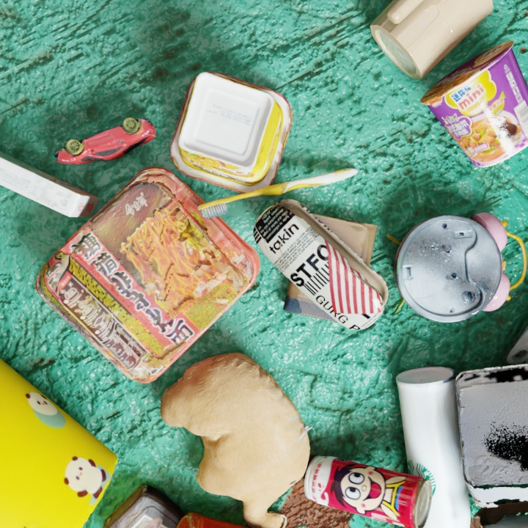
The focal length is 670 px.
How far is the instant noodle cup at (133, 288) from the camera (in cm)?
71.0
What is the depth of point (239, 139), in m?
0.62
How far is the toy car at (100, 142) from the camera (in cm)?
70.9
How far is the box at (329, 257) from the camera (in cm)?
71.9
